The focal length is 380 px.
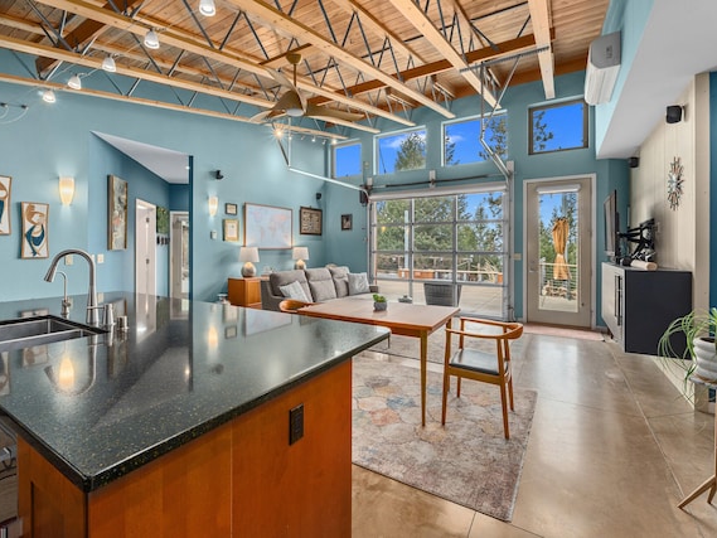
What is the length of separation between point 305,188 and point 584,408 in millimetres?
6609

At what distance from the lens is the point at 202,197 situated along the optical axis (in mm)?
6247

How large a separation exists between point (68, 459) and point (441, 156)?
24.7 ft

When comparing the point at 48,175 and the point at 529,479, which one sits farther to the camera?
the point at 48,175

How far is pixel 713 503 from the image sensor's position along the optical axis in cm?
203

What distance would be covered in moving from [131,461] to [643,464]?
2.85 m

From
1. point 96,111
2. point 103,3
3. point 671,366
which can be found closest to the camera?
point 103,3

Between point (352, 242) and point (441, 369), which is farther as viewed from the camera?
point (352, 242)

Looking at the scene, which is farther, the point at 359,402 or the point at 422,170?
the point at 422,170

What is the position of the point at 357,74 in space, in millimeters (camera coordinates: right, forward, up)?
(-30, 5711, 2920)

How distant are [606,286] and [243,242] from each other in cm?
558

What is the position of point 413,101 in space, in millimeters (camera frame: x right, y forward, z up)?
(1050, 7349, 3223)

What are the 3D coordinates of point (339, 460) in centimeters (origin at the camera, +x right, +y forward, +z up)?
(-7, 144, -73)

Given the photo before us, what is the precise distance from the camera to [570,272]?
20.9 feet

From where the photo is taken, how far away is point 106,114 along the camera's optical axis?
4.90 m

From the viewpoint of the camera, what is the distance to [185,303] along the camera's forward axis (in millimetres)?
2409

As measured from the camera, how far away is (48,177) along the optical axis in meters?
4.35

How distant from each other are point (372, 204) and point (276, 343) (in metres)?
6.97

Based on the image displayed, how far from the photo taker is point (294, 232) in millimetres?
7960

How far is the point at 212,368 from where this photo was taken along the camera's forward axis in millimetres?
1151

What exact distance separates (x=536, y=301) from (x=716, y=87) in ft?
13.5

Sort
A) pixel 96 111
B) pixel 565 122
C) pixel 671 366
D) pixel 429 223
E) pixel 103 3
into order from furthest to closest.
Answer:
1. pixel 429 223
2. pixel 565 122
3. pixel 96 111
4. pixel 671 366
5. pixel 103 3

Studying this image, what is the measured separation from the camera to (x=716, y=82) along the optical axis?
303cm
